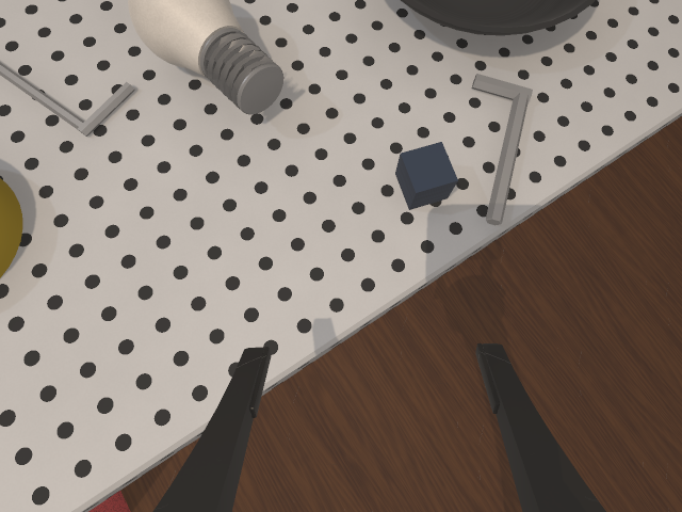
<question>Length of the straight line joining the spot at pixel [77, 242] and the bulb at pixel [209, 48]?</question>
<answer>101mm</answer>
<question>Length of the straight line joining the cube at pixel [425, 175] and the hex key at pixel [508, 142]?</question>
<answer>52mm</answer>
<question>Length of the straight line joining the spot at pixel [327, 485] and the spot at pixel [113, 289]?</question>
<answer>738mm</answer>
